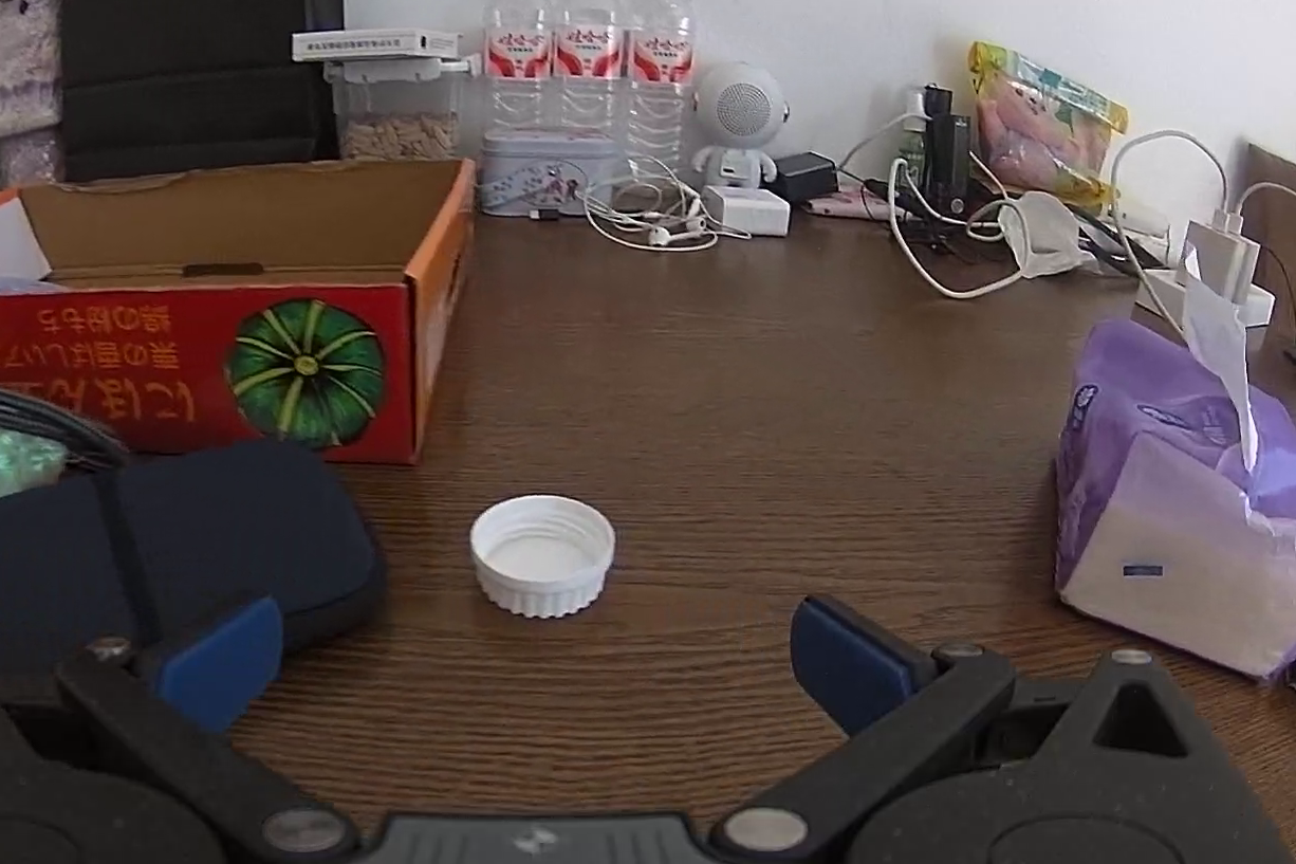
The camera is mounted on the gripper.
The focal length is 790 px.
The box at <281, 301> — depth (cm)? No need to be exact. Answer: 25 cm
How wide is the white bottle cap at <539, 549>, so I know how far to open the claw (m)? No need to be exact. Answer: 0.04 m
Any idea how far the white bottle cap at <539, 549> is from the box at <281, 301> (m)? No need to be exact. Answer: 0.12 m
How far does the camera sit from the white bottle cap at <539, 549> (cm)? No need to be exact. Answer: 23 cm
